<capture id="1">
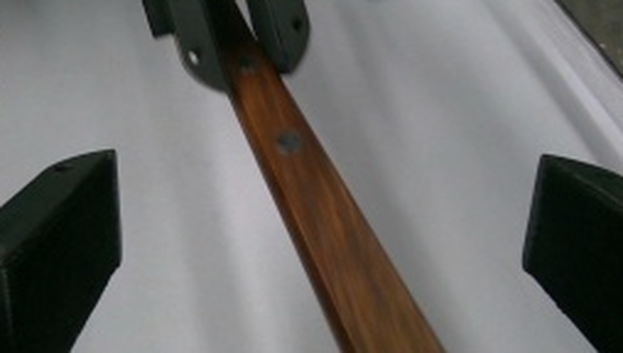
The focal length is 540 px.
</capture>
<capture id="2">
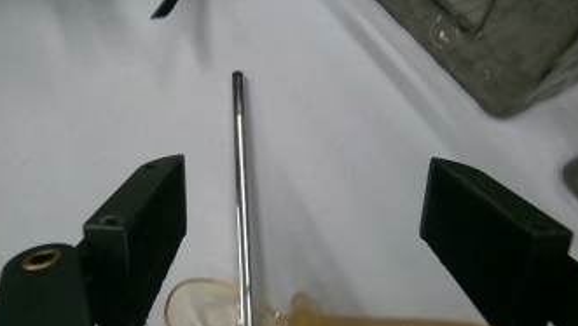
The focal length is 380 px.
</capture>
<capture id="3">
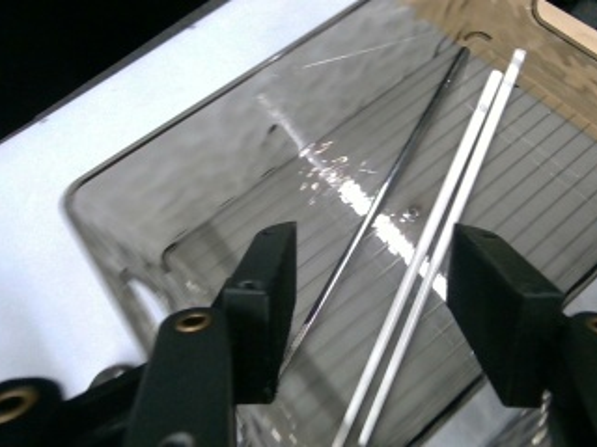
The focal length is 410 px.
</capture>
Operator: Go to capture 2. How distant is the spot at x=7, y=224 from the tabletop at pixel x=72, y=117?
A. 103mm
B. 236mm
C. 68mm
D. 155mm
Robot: C
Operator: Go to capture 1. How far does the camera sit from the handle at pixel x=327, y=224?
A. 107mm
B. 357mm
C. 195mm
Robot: A
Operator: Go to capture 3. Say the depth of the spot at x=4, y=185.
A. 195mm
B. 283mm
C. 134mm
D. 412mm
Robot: B
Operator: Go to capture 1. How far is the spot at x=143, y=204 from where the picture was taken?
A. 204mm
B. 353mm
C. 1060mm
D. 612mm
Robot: A
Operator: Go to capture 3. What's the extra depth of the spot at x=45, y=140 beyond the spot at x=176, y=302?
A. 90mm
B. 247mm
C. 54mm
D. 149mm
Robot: A
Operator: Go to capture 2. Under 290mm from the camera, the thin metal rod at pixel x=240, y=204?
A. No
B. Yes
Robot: B
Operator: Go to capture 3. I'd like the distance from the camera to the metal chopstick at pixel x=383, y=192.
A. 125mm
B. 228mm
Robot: B
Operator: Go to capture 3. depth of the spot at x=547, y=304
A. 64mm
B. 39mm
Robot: A
